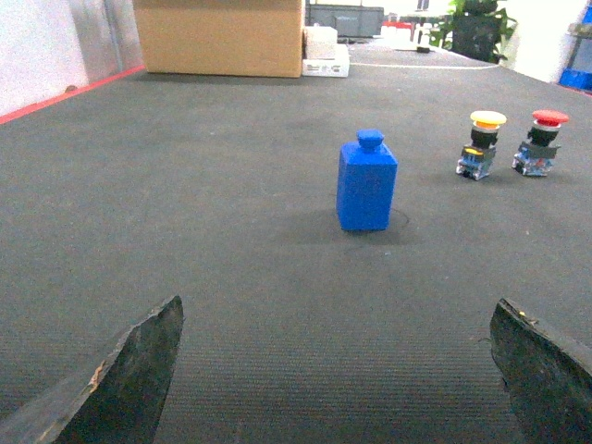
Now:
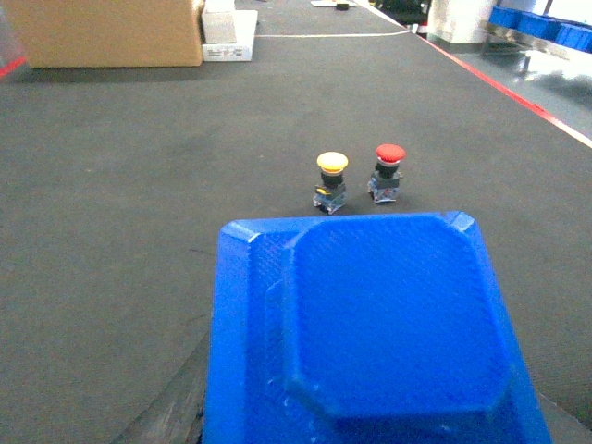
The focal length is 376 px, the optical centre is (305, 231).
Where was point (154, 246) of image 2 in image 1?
[291, 189]
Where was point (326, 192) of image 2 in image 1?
[477, 152]
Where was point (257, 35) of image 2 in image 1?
[349, 62]
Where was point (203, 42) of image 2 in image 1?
[303, 57]
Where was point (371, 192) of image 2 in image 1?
[519, 164]
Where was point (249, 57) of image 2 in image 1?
[345, 74]
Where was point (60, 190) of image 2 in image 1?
[186, 145]
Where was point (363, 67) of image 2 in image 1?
[462, 86]
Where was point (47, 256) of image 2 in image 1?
[182, 188]
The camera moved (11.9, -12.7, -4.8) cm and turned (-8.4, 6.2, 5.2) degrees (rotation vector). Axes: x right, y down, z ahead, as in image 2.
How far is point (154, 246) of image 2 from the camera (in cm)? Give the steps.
Same point in image 1: (291, 189)
Lens distortion: small
Without the rotation = (291, 189) rotated by (8.4, -6.2, -5.2) degrees = (242, 135)
Shift in y = 135 - 246 = -111 px
Pixels from centre = 135 - 231 = -96 px
Depth = (focal length · move down - pixels from centre · move ahead) / shift = (376 · (-12.7) - (-96) · (-4.8)) / (-111) = (-4775.2 - 460.8) / (-111) = -5236 / (-111) = 47.2 cm
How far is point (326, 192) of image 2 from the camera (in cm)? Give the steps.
Same point in image 1: (477, 152)
Lens distortion: small
Without the rotation = (477, 152) rotated by (8.4, -6.2, -5.2) degrees = (426, 83)
Shift in y = 83 - 192 = -109 px
Pixels from centre = 83 - 231 = -148 px
Depth = (focal length · move down - pixels from centre · move ahead) / shift = (376 · (-12.7) - (-148) · (-4.8)) / (-109) = (-4775.2 - 710.4) / (-109) = -5485.6 / (-109) = 50.3 cm
